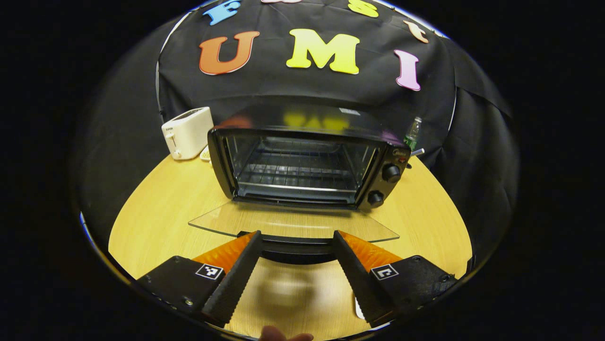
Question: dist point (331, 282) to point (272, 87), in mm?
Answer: approx 743mm

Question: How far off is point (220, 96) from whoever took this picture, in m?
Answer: Estimated at 0.526m.

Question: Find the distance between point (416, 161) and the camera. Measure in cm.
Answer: 49.2cm or so.

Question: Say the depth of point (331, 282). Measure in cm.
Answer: 18.2cm.

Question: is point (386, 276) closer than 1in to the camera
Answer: no

